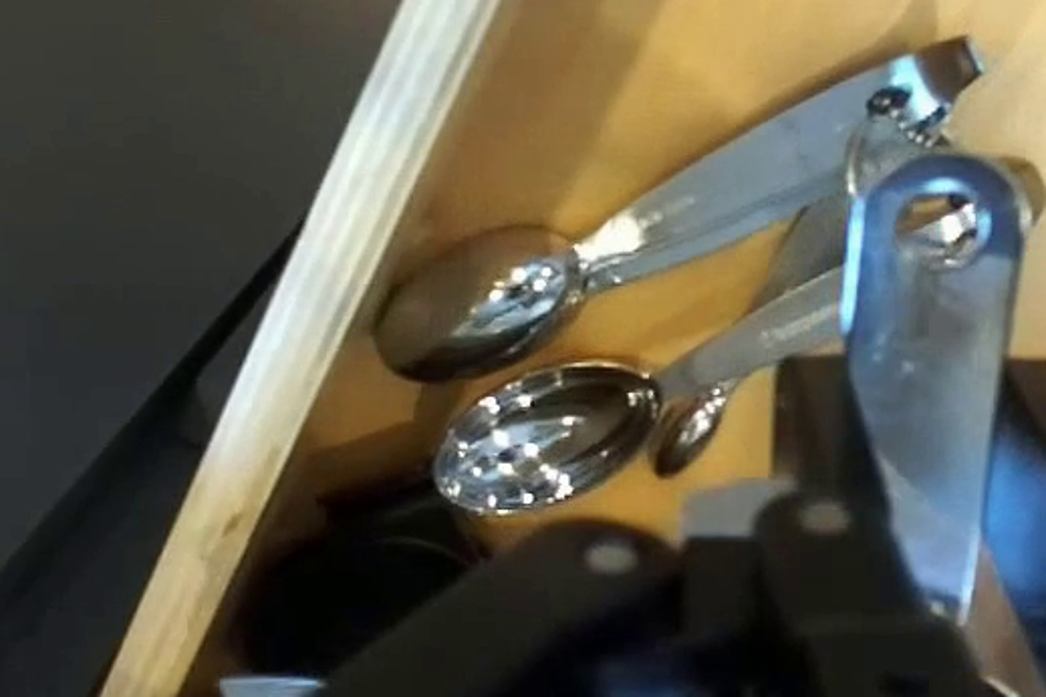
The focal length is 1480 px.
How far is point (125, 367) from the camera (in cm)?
35.7
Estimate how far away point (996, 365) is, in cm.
16.4
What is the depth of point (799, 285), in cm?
30.8
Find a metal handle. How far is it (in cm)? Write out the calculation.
Position in the image: (768, 172)
Edge pixels: (584, 275), (979, 56)
Size in the image = sqrt((979 - 584)**2 + (275 - 56)**2) = 452 px
Real size ~ 9.1 cm
Depth = focal length * real size / size in the image = 1480 * 9.1 / 452 = 29.8 cm
